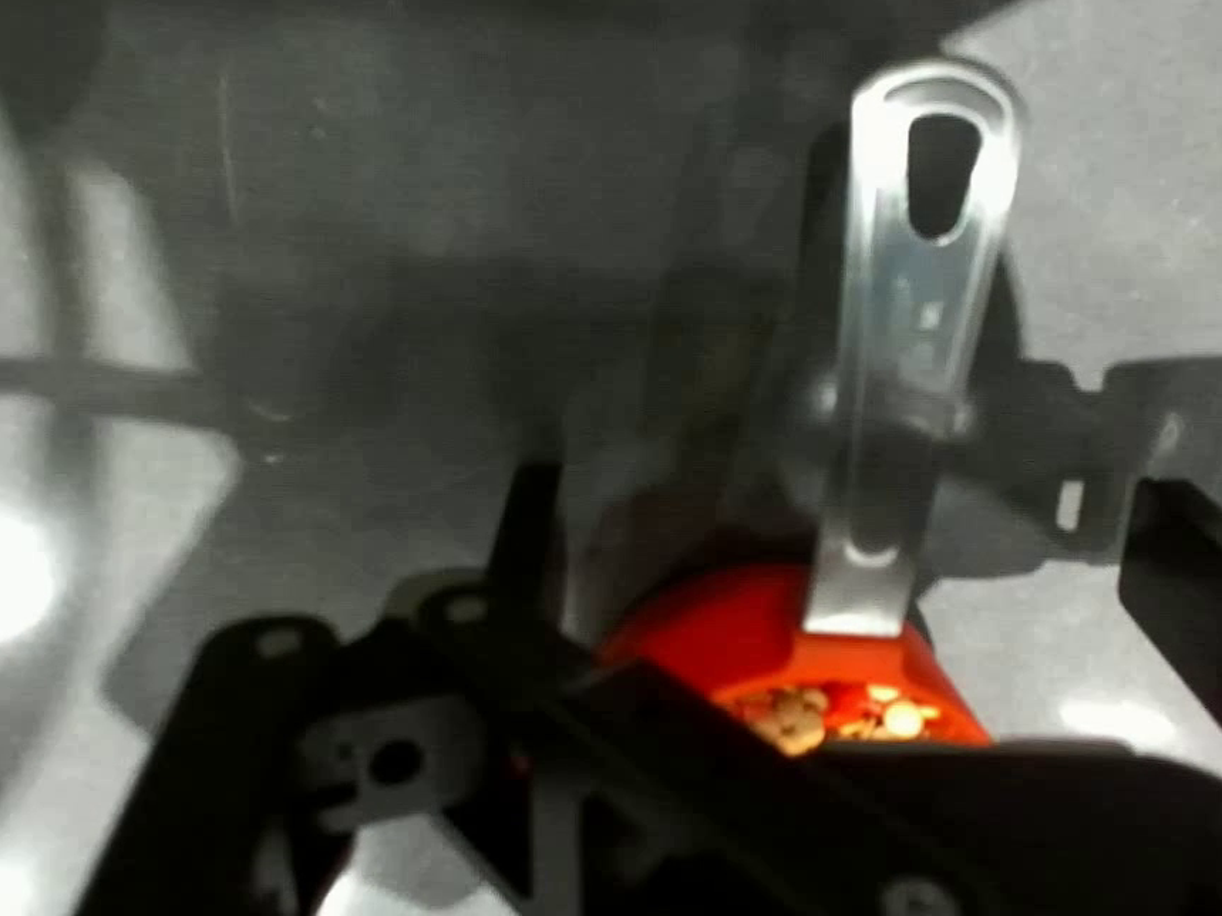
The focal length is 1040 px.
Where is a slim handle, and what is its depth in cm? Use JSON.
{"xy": [915, 278], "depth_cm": 13.7}
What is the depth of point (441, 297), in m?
0.148
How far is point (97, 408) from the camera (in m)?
0.149
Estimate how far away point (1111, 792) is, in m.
0.091
